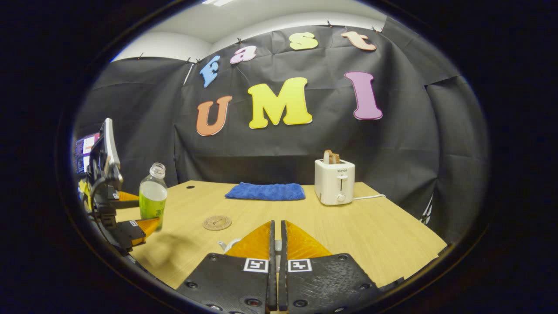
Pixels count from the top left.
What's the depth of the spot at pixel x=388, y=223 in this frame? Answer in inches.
10.2 inches

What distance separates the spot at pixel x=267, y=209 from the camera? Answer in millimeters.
471 millimeters

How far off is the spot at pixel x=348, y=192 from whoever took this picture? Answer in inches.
17.3 inches

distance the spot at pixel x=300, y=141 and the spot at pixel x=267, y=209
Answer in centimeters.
41.1 centimeters

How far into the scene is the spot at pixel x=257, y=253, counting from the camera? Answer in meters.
0.079 meters

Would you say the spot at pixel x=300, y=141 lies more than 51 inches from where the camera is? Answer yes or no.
No

